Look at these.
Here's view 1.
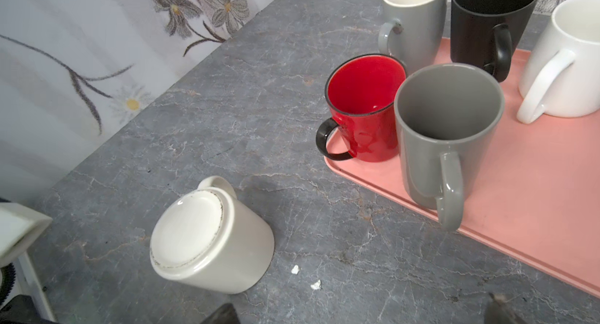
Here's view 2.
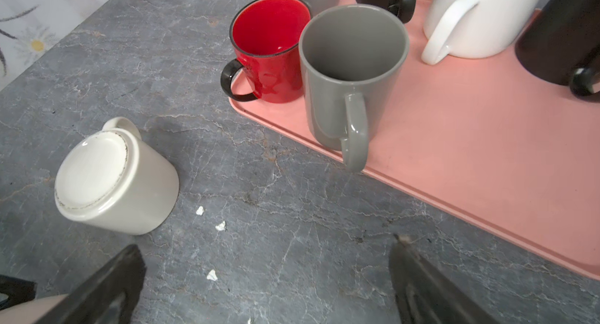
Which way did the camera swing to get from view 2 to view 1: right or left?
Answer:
left
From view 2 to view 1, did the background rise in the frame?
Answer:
no
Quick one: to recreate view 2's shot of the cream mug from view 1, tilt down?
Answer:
yes
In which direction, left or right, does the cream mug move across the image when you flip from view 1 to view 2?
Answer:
left
